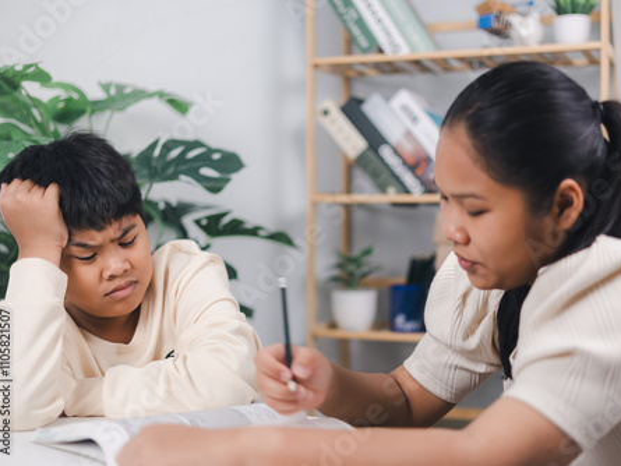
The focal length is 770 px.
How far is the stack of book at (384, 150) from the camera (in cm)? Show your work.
Edges: (349, 96), (427, 193)
Physical size ~ 34.3 cm
Apparent size = sqrt((427 - 349)**2 + (193 - 96)**2) = 124 px
Depth = focal length * physical size / apparent size = 770 * 34.3 / 124 = 213.0 cm
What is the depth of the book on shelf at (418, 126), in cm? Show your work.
Edges: (389, 99), (434, 155)
Physical size ~ 20.0 cm
Apparent size = sqrt((434 - 389)**2 + (155 - 99)**2) = 72 px
Depth = focal length * physical size / apparent size = 770 * 20.0 / 72 = 213.9 cm
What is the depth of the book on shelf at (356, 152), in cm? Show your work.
Edges: (320, 104), (394, 194)
Physical size ~ 32.9 cm
Apparent size = sqrt((394 - 320)**2 + (194 - 104)**2) = 117 px
Depth = focal length * physical size / apparent size = 770 * 32.9 / 117 = 216.5 cm
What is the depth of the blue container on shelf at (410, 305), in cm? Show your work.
Edges: (407, 284), (407, 332)
Physical size ~ 13.9 cm
Apparent size = 332 - 284 = 48 px
Depth = focal length * physical size / apparent size = 770 * 13.9 / 48 = 223.0 cm
